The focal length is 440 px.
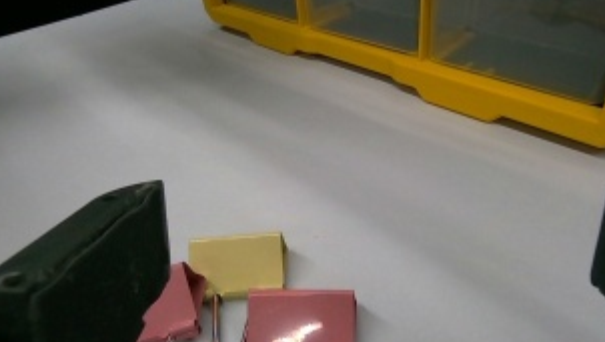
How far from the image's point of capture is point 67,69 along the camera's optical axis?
425mm

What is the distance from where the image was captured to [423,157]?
252 millimetres

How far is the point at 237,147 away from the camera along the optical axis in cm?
28.5

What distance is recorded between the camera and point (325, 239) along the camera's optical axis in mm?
213

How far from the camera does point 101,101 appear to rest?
363 mm

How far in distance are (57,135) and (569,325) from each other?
0.337m

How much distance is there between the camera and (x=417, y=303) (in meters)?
0.178

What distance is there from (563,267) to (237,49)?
332 millimetres

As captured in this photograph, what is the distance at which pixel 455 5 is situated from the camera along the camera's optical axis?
0.260 m

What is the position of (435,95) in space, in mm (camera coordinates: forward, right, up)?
(289, 91, 52)

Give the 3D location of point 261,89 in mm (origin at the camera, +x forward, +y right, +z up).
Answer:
(343, -31, 64)

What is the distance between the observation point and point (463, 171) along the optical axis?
0.238 metres

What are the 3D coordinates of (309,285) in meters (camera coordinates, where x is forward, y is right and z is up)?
(0.193, 0.004, -0.050)

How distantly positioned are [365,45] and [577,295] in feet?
0.741

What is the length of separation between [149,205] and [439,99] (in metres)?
0.246

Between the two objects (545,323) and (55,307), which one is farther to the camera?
(545,323)

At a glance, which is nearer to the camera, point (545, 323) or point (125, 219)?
point (125, 219)

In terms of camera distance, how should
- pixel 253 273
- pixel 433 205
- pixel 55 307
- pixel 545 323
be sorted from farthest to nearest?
pixel 433 205 → pixel 253 273 → pixel 545 323 → pixel 55 307

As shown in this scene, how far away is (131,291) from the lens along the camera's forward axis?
77 millimetres

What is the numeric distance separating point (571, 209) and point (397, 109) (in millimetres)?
129

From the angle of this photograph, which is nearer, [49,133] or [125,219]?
[125,219]

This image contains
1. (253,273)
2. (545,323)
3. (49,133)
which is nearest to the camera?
(545,323)

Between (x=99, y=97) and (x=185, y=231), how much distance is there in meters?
0.196
